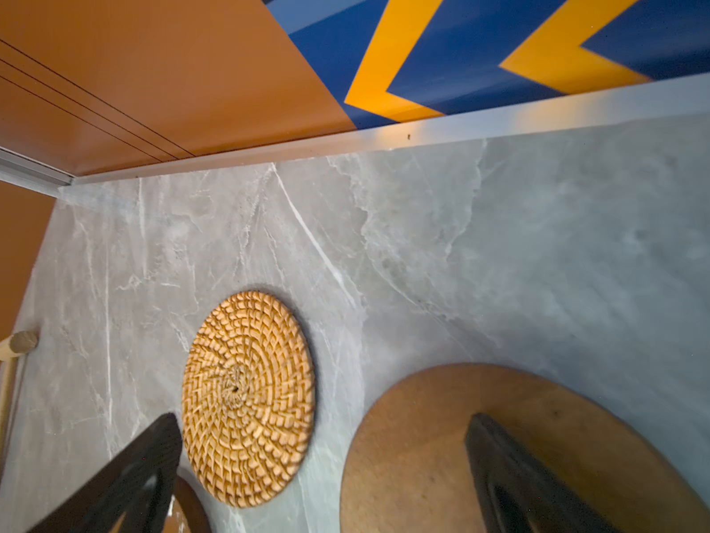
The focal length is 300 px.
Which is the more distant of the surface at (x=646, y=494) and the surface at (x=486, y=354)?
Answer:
surface at (x=486, y=354)
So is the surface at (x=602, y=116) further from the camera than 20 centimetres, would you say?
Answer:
no
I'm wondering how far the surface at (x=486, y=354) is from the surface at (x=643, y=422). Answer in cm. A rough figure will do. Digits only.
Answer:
4
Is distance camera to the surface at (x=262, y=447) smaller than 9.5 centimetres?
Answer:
no
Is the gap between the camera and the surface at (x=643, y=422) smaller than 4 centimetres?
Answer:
no
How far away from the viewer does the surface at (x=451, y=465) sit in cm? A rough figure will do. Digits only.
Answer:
11
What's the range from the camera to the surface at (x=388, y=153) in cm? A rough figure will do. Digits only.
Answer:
16
